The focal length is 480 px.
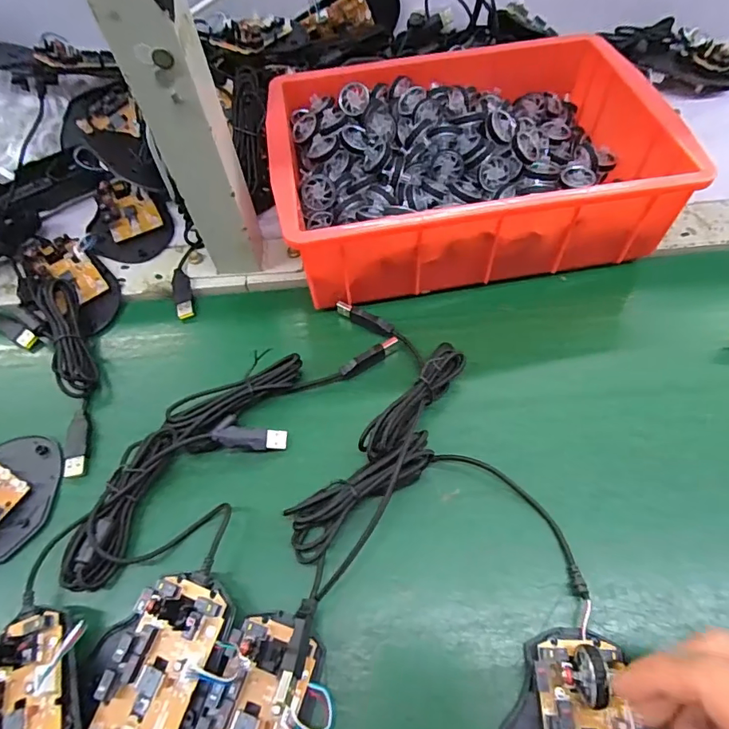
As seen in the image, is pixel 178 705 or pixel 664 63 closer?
pixel 178 705

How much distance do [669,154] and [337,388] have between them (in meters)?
0.293

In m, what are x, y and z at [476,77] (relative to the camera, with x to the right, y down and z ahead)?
(0.100, -0.256, 0.432)

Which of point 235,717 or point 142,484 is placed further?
point 142,484

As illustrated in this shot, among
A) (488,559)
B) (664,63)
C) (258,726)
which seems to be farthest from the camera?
(664,63)

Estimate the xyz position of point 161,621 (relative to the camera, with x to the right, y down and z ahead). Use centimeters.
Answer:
(-11.0, 13.9, 26.1)

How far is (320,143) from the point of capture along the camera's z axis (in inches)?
15.37

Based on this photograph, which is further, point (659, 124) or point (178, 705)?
point (659, 124)

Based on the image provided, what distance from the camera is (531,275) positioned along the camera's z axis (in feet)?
1.274

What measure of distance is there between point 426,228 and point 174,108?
0.552ft

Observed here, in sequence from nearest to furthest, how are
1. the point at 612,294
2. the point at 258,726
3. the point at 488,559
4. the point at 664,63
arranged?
1. the point at 258,726
2. the point at 488,559
3. the point at 612,294
4. the point at 664,63

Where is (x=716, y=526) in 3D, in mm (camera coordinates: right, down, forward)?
(209, 96, 286)

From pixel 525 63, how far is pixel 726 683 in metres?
0.461

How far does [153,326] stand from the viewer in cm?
38.6

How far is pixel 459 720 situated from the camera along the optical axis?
0.808 ft

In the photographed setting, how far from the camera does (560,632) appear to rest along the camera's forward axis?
0.259 metres

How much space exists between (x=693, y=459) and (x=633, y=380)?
60 mm

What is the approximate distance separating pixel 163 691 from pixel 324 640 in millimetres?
84

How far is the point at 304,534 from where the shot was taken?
0.291 meters

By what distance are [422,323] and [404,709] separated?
0.242 metres

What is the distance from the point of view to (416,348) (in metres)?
0.355

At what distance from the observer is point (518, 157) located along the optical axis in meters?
0.378

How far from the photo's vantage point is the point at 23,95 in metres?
0.444
